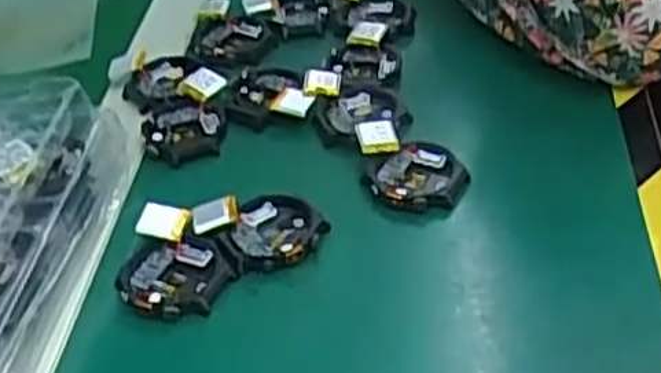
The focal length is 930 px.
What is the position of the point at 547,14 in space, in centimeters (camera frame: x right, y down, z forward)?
(13.0, -10.3, 54.8)

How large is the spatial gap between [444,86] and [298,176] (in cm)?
11.9

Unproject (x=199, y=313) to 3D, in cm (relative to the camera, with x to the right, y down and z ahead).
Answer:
(-6.2, 6.0, 45.5)

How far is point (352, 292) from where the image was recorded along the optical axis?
451mm

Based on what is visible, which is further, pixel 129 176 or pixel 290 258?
pixel 129 176

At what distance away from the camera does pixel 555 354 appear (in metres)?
0.421

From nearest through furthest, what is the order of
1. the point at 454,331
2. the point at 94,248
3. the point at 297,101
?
1. the point at 454,331
2. the point at 94,248
3. the point at 297,101

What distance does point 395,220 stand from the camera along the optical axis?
19.39 inches

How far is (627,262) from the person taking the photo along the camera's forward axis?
1.542 feet

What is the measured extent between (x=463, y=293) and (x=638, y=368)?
89 millimetres

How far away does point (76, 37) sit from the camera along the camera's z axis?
67.0 cm

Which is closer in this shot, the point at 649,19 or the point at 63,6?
the point at 649,19

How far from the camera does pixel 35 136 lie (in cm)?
50.7

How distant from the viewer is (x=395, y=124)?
542 millimetres

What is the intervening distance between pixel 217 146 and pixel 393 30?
0.145 meters

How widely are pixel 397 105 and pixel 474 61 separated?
68 millimetres

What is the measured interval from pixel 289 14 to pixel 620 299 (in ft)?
1.022

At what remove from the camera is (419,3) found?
633mm

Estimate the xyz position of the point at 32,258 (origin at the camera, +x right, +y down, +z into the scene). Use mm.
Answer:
(-140, 34, 457)

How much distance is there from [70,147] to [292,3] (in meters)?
0.205

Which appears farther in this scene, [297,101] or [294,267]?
[297,101]

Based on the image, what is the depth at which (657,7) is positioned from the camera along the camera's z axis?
20.07 inches

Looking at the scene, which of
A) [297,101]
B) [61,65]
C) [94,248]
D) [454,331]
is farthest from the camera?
[61,65]
